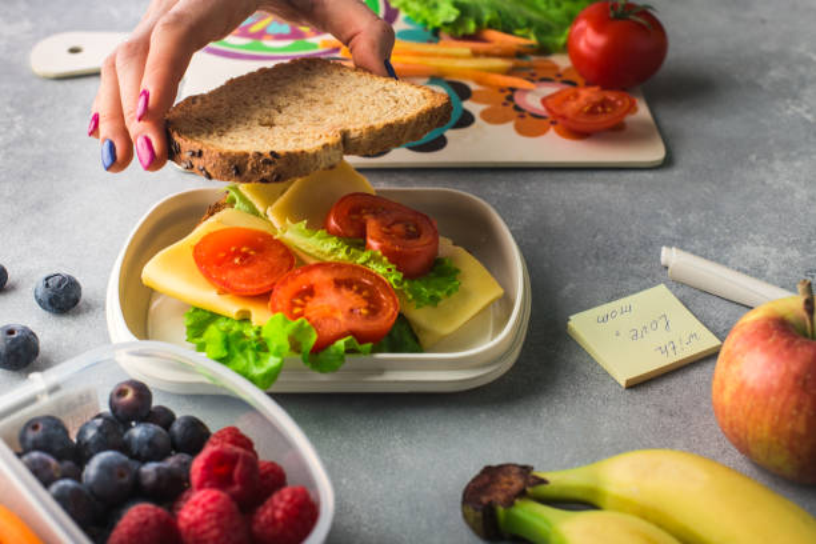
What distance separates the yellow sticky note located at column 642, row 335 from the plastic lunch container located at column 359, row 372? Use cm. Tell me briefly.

About 13.2cm, straight-line.

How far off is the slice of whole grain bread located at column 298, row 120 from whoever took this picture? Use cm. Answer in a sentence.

Its depth is about 59.3cm.

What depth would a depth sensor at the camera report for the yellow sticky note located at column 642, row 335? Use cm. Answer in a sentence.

The depth is 55.9cm.

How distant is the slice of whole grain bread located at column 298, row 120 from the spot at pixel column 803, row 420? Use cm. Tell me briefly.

Looks like 27.0cm.

